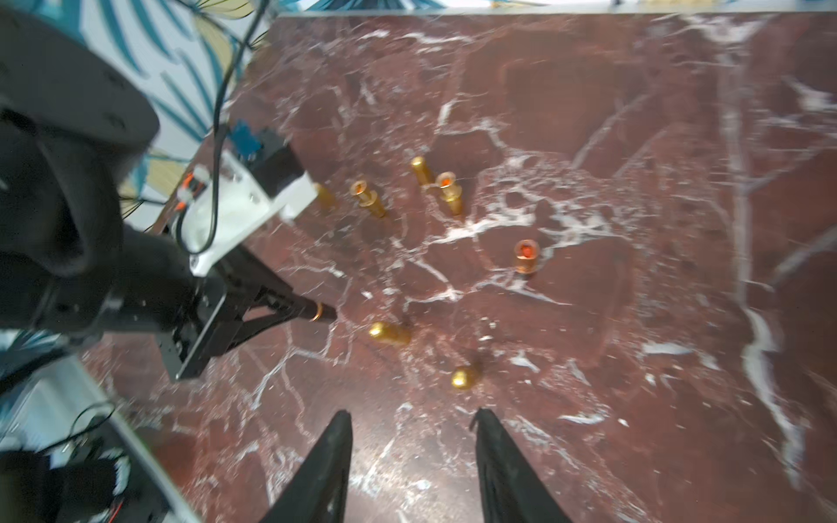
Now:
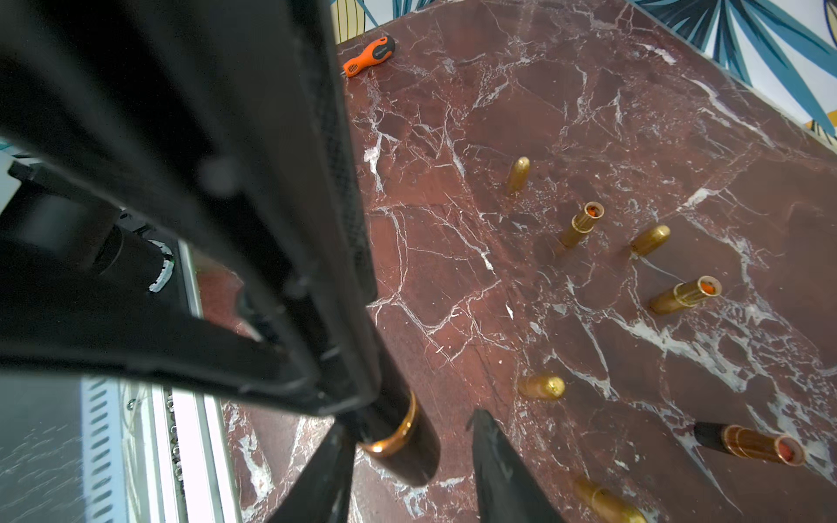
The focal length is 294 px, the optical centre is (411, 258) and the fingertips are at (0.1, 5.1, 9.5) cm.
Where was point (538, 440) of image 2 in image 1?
[427, 368]
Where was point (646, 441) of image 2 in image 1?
[492, 308]
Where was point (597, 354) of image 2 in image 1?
[434, 275]
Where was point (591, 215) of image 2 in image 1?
[360, 192]
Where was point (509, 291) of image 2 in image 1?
[360, 280]
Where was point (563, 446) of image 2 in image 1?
[444, 358]
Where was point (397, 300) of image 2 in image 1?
[292, 351]
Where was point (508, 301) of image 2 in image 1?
[363, 288]
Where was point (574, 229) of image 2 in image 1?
[365, 205]
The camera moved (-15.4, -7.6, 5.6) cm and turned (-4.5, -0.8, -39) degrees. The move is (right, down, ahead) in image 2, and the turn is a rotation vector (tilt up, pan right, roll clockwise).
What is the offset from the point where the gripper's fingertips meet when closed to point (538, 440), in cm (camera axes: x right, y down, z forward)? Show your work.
Same point in image 1: (427, 368)
Lens distortion: small
With the camera's turn undone = (427, 368) rotated by (4.5, 0.8, 39) degrees = (367, 331)
Shift in x = 367 − 538 = -171 px
Pixels from centre = 367 − 411 = -44 px
Depth = (focal length × move right − pixels from centre × move ahead) / shift = (294 × (-15.4) − (-44) × 5.6) / (-171) = (-4527.6 − (-246.4)) / (-171) = -4281.2 / (-171) = 25.0 cm
Right of the camera ≈ 10.9 cm
Down from the camera ≈ 14.5 cm
Offset = (right, down, depth) − fingertips = (10.9, 14.5, 25.0) − (0.1, 5.1, 9.5) = (10.8, 9.4, 15.5) cm
Between the fingers? no
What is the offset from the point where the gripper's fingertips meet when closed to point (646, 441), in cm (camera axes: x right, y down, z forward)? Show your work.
Same point in image 1: (492, 308)
Lens distortion: small
With the camera's turn undone = (492, 308) rotated by (4.5, 0.8, 39) degrees = (453, 327)
Shift in x = 453 − 646 = -193 px
Pixels from centre = 453 − 411 = 42 px
Depth = (focal length × move right − pixels from centre × move ahead) / shift = (294 × (-15.4) − 42 × 5.6) / (-193) = (-4527.6 − 235.2) / (-193) = -4762.8 / (-193) = 24.7 cm
Right of the camera ≈ 19.8 cm
Down from the camera ≈ 14.4 cm
Offset = (right, down, depth) − fingertips = (19.8, 14.4, 24.7) − (0.1, 5.1, 9.5) = (19.7, 9.3, 15.2) cm
Between the fingers? no
